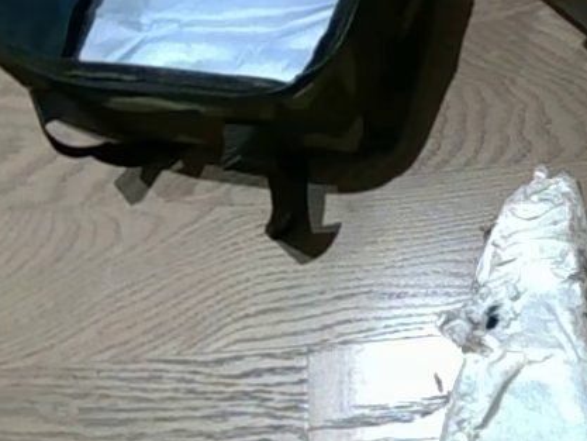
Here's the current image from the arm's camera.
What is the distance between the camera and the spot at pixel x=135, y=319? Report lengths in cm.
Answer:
About 77.3 centimeters
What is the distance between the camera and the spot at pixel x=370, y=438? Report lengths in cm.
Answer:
About 68.4 centimeters
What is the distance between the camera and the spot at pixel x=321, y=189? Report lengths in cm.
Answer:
About 76.3 centimeters
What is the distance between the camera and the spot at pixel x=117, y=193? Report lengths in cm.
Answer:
About 81.7 centimeters
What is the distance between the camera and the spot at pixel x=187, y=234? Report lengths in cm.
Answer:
About 78.5 centimeters
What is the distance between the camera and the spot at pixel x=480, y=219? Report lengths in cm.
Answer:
About 71.0 centimeters
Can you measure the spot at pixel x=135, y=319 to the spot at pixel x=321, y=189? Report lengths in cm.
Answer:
About 18.1 centimeters
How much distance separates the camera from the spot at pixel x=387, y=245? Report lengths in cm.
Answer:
About 72.9 centimeters
